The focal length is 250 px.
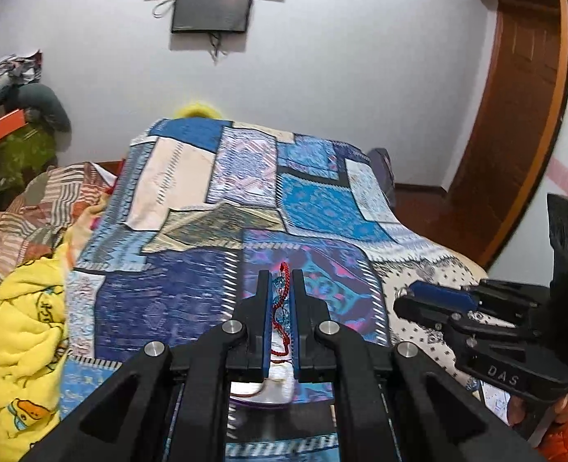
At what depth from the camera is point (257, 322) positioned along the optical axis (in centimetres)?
8.4

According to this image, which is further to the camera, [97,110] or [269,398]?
[97,110]

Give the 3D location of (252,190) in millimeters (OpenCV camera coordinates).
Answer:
(-76, -99, 612)

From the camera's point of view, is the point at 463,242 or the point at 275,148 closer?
the point at 275,148

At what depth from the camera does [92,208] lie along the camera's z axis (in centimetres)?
49.8

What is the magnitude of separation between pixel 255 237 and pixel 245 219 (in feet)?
0.25

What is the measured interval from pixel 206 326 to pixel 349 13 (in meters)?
1.60

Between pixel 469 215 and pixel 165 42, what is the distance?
2.45 m

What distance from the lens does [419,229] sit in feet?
5.25

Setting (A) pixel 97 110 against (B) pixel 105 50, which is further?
(A) pixel 97 110

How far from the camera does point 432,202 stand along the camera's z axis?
190.7 cm

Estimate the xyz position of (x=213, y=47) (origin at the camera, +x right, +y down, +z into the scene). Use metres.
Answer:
(-0.375, -0.958, 1.038)

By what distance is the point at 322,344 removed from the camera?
75 millimetres

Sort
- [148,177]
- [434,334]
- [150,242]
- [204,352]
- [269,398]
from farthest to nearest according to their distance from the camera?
[148,177]
[150,242]
[434,334]
[269,398]
[204,352]

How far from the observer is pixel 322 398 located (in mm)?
223

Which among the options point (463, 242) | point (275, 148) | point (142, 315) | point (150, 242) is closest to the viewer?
point (142, 315)

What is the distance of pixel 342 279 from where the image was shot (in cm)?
34.8

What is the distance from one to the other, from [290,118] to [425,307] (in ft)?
4.75

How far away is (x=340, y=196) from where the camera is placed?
27.25 inches

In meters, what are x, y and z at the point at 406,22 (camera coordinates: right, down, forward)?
(0.793, -1.308, 1.048)

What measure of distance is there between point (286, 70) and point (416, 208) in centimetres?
138.7

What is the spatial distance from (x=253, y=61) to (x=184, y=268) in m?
1.26

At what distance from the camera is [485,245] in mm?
1500
